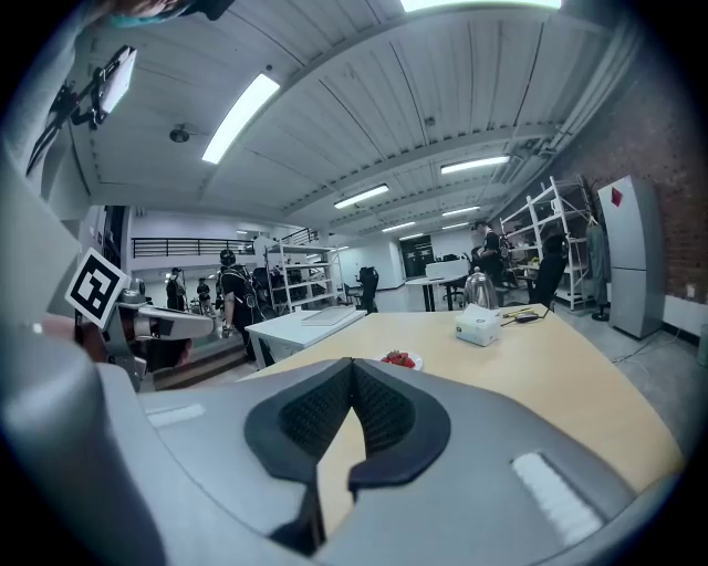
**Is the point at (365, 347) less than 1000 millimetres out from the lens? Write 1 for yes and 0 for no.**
1

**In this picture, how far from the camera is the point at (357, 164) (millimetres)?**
Its depth is about 2523 millimetres.

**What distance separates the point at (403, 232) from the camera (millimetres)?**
5175 millimetres.

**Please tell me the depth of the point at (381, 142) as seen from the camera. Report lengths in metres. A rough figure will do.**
The camera is 2.03 metres from the point at (381, 142).

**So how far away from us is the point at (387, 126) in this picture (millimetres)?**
That's 1731 millimetres.

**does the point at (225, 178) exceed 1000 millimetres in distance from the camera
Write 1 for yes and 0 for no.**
1

